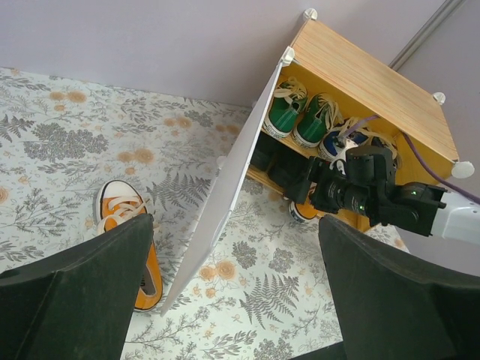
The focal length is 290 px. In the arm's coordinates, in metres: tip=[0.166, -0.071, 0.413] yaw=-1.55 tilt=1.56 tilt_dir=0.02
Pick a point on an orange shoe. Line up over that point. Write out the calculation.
Orange shoe: pixel (118, 202)
Where the gripper would land: (131, 351)
Gap right in the picture: about -0.076 m
Gap up in the picture: about 0.218 m
Picture right, in the arm's axes = (cos(yaw), sin(yaw)) = (cos(-1.55), sin(-1.55)) = (0.021, -1.000)
Picture up, in the arm's axes = (-sin(yaw), cos(yaw)) = (1.000, 0.021)
Move = gap right * picture right + gap up * picture up = -0.076 * (0.021, -1.000) + 0.218 * (1.000, 0.021) = (0.216, 0.081) m
Target = tip + move = (0.166, -0.071) + (0.216, 0.081) = (0.382, 0.010) m
Length of the move = sqrt(0.216^2 + 0.081^2) = 0.231 m
Lined up to begin with (within 0.02 m)? 0.231 >= 0.02, so no
